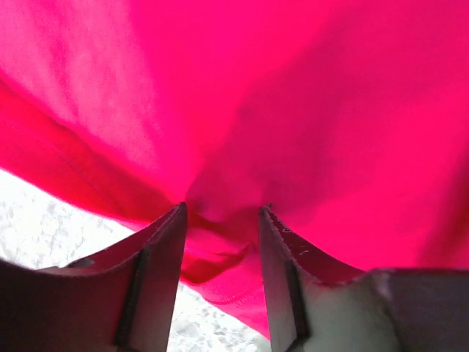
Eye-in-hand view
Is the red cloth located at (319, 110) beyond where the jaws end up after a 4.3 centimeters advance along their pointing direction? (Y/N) N
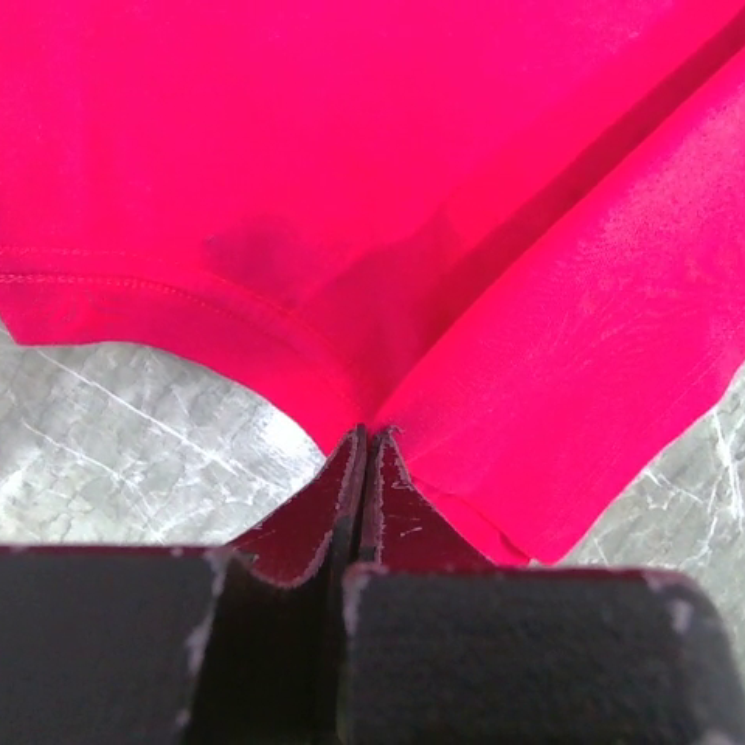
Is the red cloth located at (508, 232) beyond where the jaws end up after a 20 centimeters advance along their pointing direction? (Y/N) N
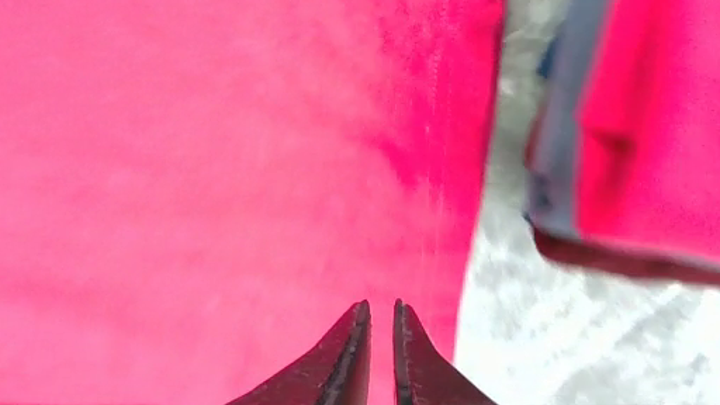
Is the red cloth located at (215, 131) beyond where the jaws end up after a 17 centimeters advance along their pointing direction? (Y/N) N
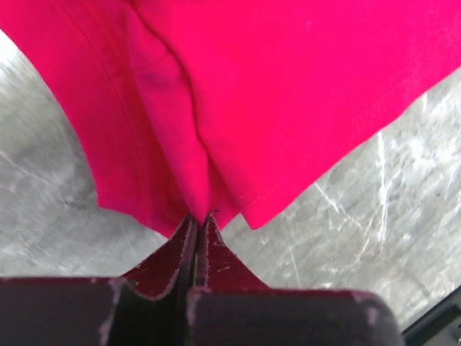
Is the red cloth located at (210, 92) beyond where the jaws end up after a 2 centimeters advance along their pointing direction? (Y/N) Y
